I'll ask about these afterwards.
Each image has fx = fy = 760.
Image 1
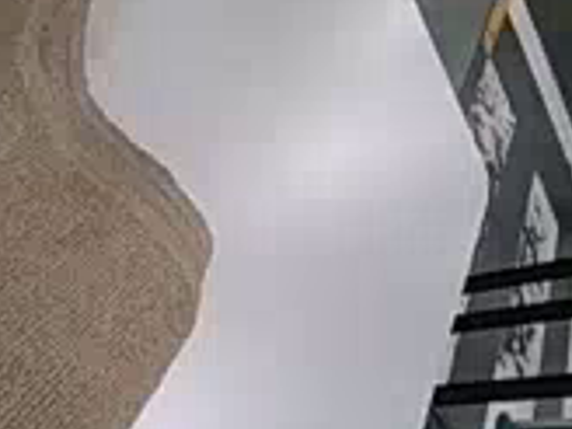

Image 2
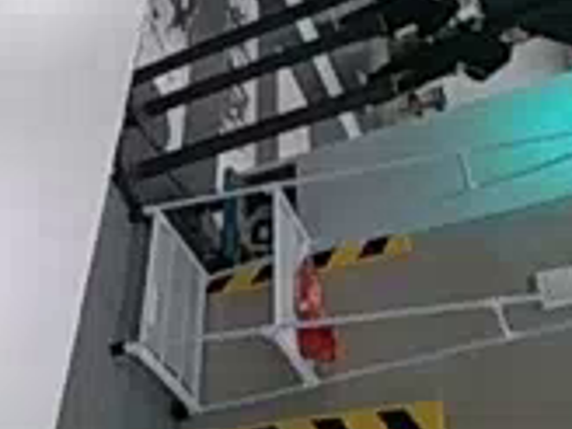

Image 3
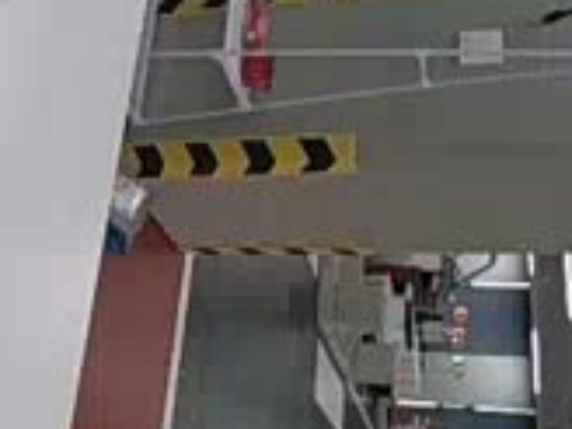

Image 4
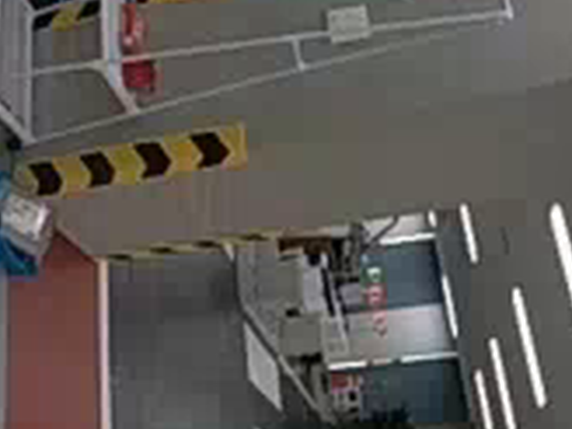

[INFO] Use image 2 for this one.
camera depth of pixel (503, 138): 279 centimetres
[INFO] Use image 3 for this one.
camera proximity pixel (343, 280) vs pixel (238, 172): pixel (238, 172)
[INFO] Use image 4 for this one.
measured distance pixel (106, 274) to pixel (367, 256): 962 centimetres
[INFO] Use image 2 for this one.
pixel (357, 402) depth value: 224 centimetres
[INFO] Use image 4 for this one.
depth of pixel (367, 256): 1276 centimetres
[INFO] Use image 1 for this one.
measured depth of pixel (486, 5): 461 centimetres
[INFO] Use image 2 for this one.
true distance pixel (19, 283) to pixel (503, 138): 250 centimetres
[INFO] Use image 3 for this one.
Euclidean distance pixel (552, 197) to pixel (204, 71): 118 centimetres
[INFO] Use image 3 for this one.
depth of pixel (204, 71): 260 centimetres
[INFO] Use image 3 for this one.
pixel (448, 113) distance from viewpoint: 240 centimetres
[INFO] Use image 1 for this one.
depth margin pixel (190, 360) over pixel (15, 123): 11 centimetres
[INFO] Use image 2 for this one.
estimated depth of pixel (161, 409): 233 centimetres
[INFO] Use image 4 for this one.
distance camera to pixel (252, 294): 715 centimetres
